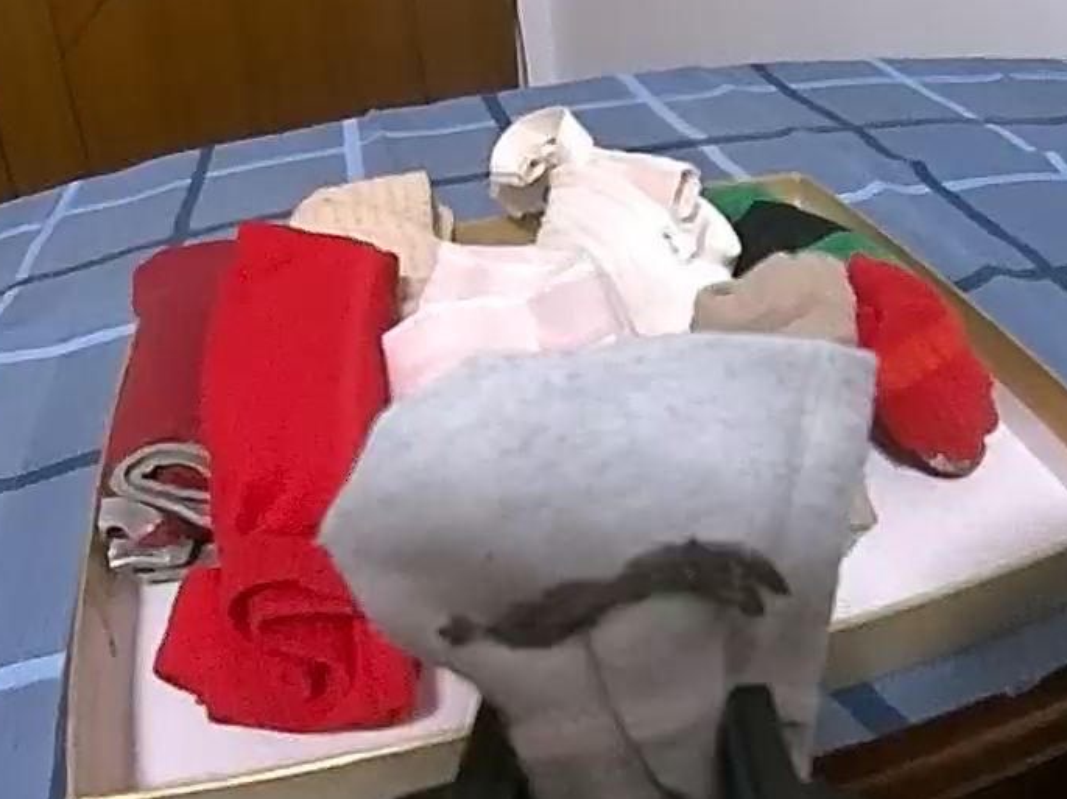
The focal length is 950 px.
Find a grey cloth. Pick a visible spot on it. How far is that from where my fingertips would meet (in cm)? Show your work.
Where the fingertips would meet: pixel (624, 722), depth ≈ 13.1 cm
Grey cloth: pixel (612, 531), depth ≈ 10.8 cm
Ahead = object depth - fingertip depth = 10.8 - 13.1 = -2.3 cm
Right of the fingertips ≈ -0.1 cm
Down from the fingertips ≈ -2.8 cm
Distance = √(ahead² + right² + down²) = √((-2.3)² + (-0.1)² + (-2.8)²) = 3.6 cm
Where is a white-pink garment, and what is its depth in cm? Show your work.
Location: (491, 301)
Edges: (386, 330), (599, 271)
Apparent span = √((599 - 386)² + (330 - 271)²) = 221 px
Actual span ≈ 6.2 cm
Depth = focal length · actual span / apparent span = 950 · 6.2 / 221 = 26.7 cm
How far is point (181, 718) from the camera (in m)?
0.219
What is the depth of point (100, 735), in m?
0.198
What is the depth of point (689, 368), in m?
0.116
